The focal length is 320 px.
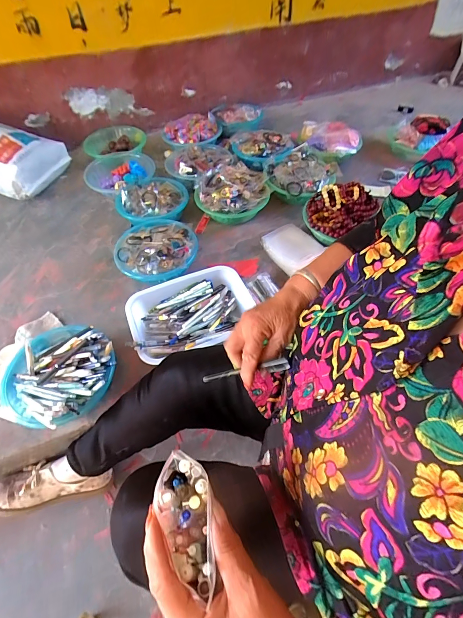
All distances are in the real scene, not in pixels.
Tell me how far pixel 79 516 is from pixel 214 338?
0.511 metres

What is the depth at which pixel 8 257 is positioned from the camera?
0.978 meters

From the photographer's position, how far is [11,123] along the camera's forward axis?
4.245 ft

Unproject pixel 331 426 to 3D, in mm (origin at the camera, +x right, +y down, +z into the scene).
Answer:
(82, 96, 259)

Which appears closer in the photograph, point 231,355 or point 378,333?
point 378,333

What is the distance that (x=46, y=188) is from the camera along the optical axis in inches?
47.04

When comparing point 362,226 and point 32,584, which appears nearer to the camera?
point 362,226

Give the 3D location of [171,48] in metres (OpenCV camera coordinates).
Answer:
(-0.226, -0.973, 1.179)

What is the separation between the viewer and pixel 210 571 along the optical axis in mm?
228

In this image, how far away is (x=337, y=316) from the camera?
29.1 centimetres

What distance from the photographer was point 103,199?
1.170 metres

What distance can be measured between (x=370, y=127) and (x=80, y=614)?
6.477ft

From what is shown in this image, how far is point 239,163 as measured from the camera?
106.9 cm

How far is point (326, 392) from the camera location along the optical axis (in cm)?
27.8

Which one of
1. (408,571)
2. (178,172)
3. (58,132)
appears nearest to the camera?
(408,571)

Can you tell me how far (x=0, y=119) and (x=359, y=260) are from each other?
5.227ft

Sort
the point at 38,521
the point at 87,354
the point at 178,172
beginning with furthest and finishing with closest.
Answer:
the point at 178,172 → the point at 38,521 → the point at 87,354

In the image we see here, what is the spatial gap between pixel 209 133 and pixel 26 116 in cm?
74.8

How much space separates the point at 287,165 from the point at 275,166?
0.159ft

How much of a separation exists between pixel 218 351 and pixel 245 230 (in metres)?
0.576

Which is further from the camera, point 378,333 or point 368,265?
point 368,265

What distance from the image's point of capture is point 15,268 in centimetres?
94.3

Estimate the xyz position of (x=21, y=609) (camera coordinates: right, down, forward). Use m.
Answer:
(-0.423, 0.607, 0.638)
